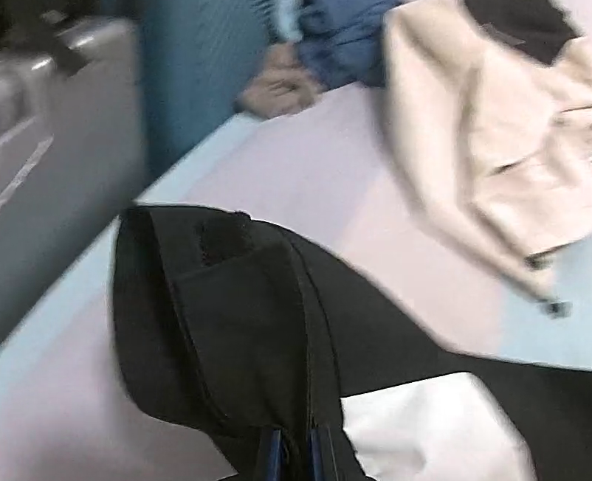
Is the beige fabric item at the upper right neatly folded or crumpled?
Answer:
Crumpled
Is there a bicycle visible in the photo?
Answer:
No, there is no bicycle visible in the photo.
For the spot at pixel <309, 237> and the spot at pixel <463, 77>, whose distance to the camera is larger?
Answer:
spot at pixel <463, 77>
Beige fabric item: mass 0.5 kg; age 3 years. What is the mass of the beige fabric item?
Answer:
The mass of the beige fabric item is 0.5 kg.
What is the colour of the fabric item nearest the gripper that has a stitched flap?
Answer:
Black
